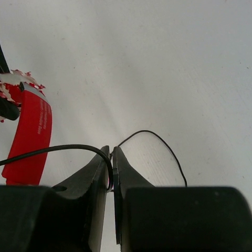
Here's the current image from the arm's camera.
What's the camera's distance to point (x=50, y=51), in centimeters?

38.4 cm.

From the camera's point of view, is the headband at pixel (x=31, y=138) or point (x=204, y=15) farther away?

I'd go with point (x=204, y=15).

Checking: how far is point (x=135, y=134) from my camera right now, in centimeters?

About 34.2 cm from the camera.

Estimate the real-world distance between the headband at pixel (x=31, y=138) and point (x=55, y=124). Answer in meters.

Estimated: 0.226 m.

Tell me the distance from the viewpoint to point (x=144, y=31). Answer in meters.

Approximately 0.395 m.

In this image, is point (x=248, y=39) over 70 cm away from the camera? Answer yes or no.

No

